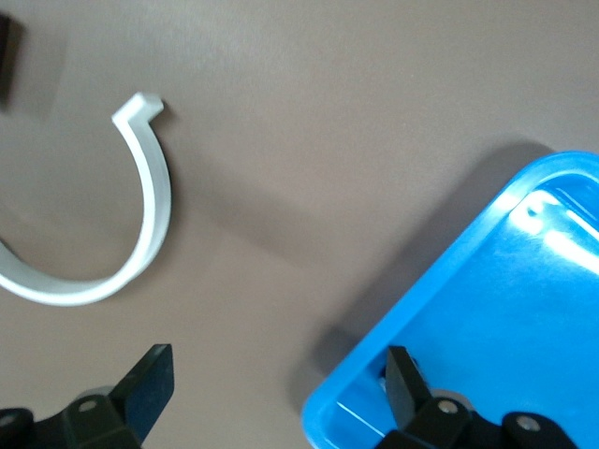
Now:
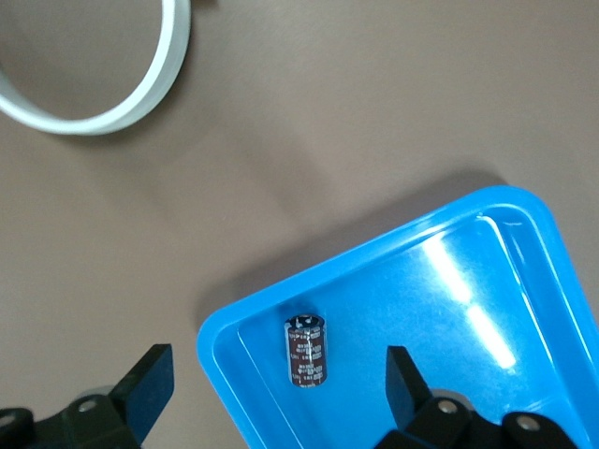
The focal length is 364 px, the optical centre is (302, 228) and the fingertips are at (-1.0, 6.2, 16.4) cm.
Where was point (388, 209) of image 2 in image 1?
[431, 224]
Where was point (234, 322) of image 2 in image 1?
[333, 397]
